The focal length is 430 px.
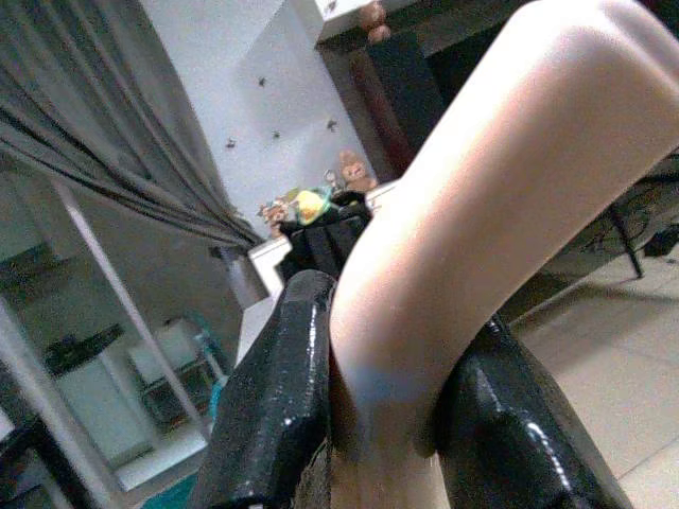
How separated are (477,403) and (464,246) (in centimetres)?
2.2

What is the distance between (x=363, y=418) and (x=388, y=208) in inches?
1.33

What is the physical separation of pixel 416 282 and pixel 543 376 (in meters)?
0.023

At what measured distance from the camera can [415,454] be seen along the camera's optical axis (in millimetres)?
74

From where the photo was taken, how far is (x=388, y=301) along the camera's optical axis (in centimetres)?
6.1

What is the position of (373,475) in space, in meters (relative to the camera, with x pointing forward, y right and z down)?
(0.075, 0.006, 0.039)

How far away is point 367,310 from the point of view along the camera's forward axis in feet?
0.207

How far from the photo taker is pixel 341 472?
74 millimetres

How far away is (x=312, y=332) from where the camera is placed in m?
0.065

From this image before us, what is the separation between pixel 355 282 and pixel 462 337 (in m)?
0.017

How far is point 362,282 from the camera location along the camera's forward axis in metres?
0.064

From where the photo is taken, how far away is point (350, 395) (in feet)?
0.221

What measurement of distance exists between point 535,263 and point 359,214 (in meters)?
0.879

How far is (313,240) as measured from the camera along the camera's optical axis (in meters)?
0.911

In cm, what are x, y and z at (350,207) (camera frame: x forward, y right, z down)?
(94.1, 2.5, -9.2)

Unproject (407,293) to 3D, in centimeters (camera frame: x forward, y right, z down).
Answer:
(6.0, 1.0, 0.6)

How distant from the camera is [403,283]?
60 mm
